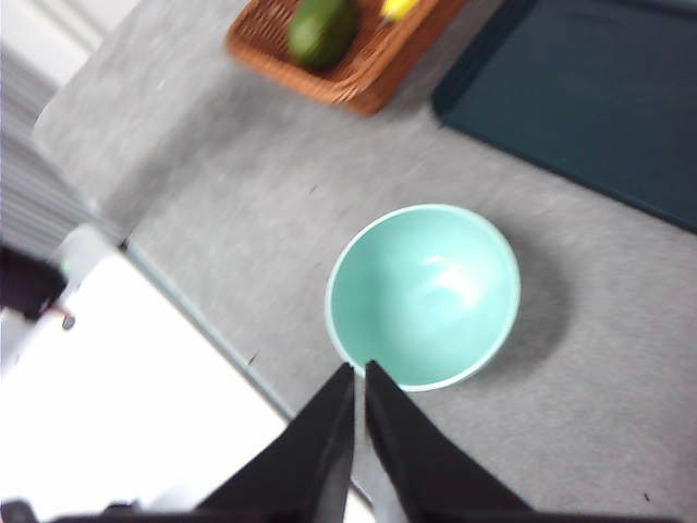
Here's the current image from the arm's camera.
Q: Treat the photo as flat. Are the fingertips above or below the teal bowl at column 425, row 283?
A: below
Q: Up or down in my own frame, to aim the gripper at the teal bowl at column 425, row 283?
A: down
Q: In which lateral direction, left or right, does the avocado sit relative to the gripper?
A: left
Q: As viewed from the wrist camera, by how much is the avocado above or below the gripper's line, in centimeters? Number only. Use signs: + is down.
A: -10.8
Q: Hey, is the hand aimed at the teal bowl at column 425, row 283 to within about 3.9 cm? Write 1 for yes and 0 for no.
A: 0
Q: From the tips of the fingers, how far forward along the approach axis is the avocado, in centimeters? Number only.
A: 39.6
